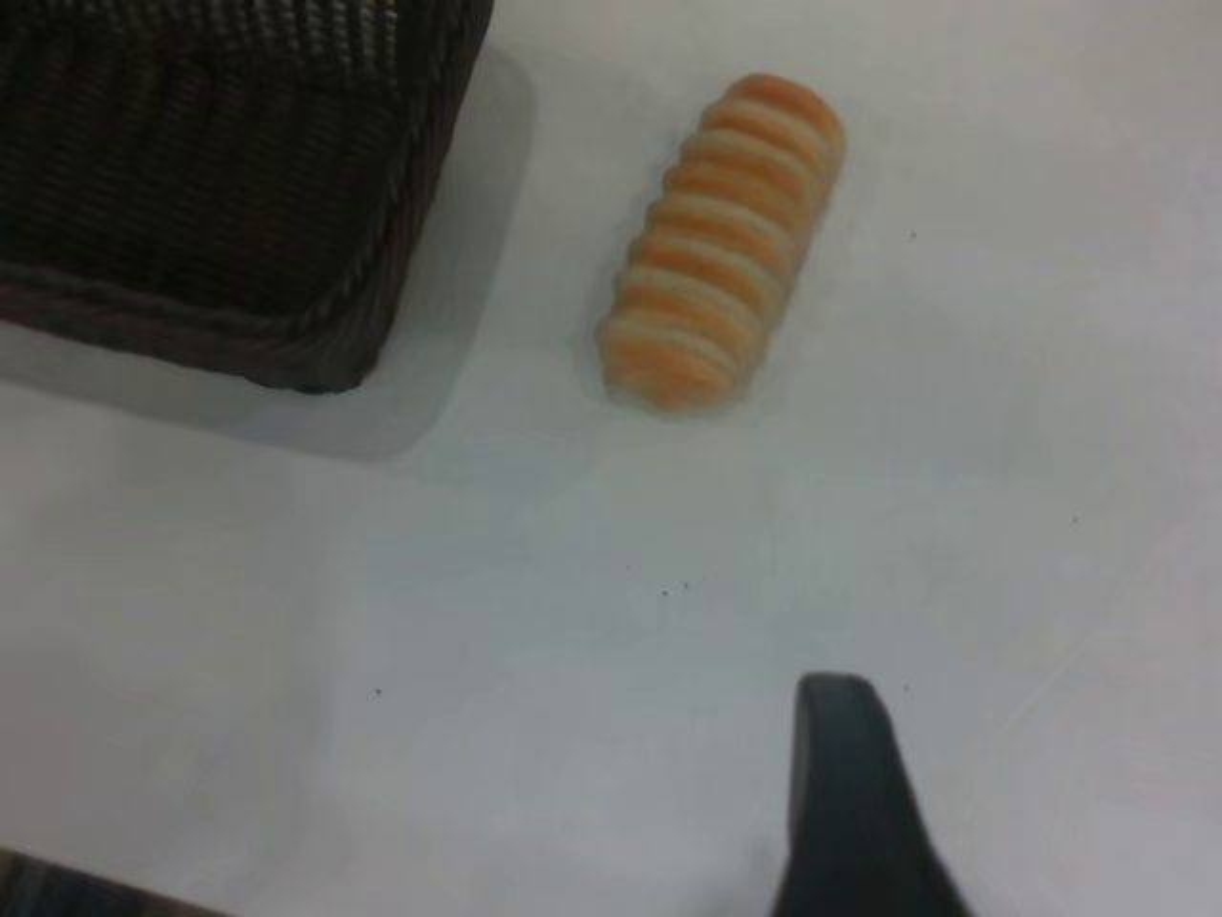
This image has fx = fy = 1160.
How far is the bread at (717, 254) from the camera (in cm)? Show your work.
True span ≈ 13.8 cm
Edge pixels: (651, 404), (793, 85)
Span in the image = sqrt((793 - 651)^2 + (404 - 85)^2) = 349 px
Depth = focal length * true span / span in the image = 1160 * 13.8 / 349 = 45.9 cm
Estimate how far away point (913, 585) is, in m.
0.43
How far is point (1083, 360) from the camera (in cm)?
46.0
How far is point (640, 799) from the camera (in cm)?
41.3
